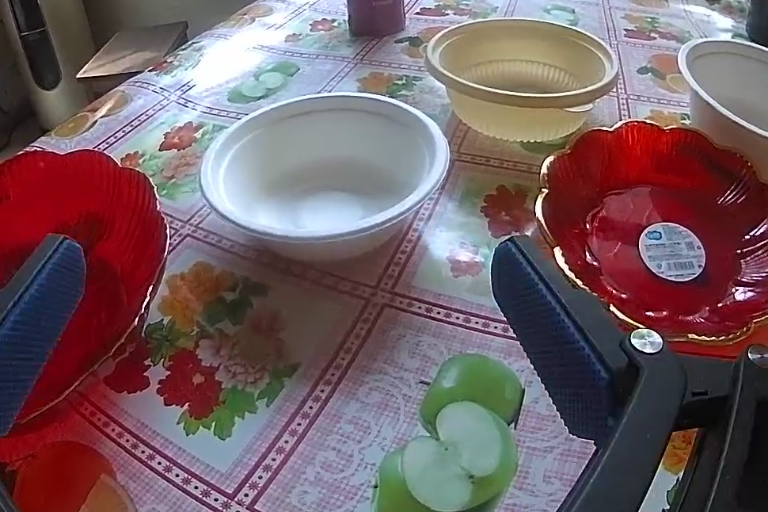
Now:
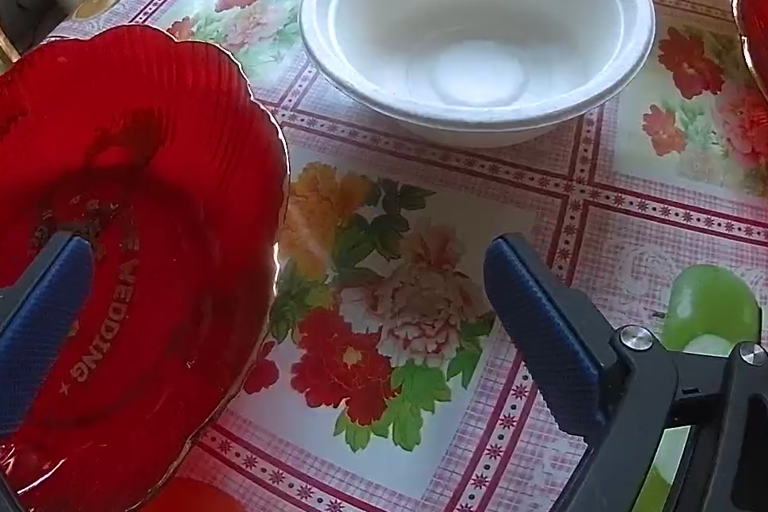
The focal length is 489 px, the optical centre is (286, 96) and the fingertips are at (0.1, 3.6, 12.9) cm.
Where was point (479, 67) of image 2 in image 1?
[330, 209]
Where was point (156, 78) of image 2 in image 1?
[105, 191]
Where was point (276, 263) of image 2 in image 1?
[161, 318]
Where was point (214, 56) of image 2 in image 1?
[142, 183]
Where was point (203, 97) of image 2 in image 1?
[132, 210]
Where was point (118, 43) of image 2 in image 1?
[82, 162]
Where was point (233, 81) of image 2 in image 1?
[151, 202]
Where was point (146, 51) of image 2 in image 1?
[100, 171]
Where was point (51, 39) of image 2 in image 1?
[34, 148]
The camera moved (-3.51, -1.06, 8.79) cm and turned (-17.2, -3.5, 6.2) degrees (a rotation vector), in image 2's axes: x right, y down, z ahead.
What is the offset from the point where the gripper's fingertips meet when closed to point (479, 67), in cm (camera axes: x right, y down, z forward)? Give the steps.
Match in image 1: (330, 209)
Lens distortion: too large to triangulate
Depth by eye ≈ 19.3 cm
Right of the camera ≈ 8.0 cm
Down from the camera ≈ -1.2 cm
Offset = (right, down, depth) − fingertips = (8.0, -1.2, 19.3) − (0.1, 3.6, 12.9) = (7.9, -4.8, 6.4) cm
Between the fingers? no
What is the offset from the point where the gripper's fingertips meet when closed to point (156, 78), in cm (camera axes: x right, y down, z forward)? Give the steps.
Match in image 1: (105, 191)
Lens distortion: too large to triangulate
Depth by eye ≈ 19.4 cm
Right of the camera ≈ -5.3 cm
Down from the camera ≈ -0.8 cm
Offset = (right, down, depth) − fingertips = (-5.3, -0.8, 19.4) − (0.1, 3.6, 12.9) = (-5.4, -4.4, 6.5) cm
Between the fingers? no
